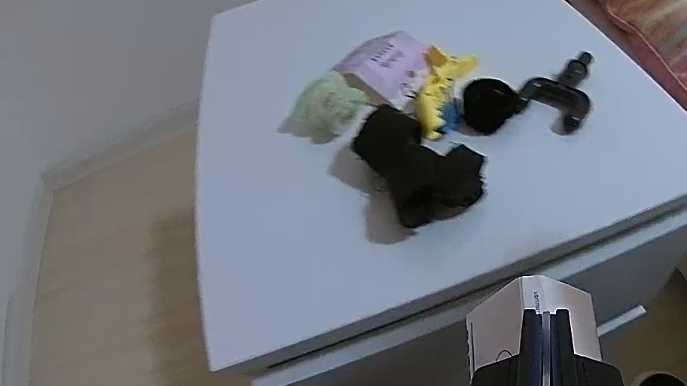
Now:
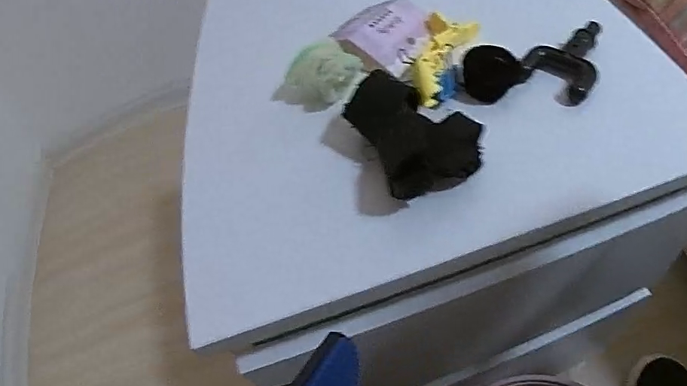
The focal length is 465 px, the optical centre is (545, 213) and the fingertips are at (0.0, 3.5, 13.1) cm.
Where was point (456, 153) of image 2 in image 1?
[461, 184]
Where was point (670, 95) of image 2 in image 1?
[658, 120]
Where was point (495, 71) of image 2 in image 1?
[493, 103]
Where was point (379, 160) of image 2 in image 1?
[389, 191]
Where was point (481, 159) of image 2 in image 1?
[483, 189]
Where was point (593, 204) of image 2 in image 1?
[589, 228]
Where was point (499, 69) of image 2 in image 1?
[497, 101]
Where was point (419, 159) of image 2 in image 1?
[428, 191]
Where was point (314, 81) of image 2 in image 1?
[321, 114]
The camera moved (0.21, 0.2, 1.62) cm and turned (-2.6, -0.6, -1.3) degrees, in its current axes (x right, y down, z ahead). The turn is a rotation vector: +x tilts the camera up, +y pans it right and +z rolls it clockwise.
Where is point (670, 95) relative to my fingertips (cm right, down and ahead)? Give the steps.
Match in image 1: (658, 120)
Lens distortion: small
Corrected for the turn = (658, 120) rotated by (2.6, 0.6, 1.3) degrees = (667, 100)
Shift in y = 100 - 95 = 5 px, too small to triangulate
Depth ~ 30.6 cm
Right of the camera ~ 8.6 cm
Down from the camera ~ -8.2 cm
Offset = (right, down, depth) - fingertips = (8.6, -8.2, 30.6) - (0.0, 3.5, 13.1) = (8.6, -11.7, 17.5) cm
Between the fingers? no
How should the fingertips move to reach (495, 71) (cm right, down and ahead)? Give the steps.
Match in image 1: (493, 103)
Lens distortion: small
Corrected for the turn = (493, 103) rotated by (2.6, 0.6, 1.3) degrees = (500, 79)
Shift in y = 79 - 71 = 8 px, too small to triangulate
Depth ~ 26.9 cm
Right of the camera ~ -3.0 cm
Down from the camera ~ -8.6 cm
Offset = (right, down, depth) - fingertips = (-3.0, -8.6, 26.9) - (0.0, 3.5, 13.1) = (-3.0, -12.1, 13.8) cm
Between the fingers? no
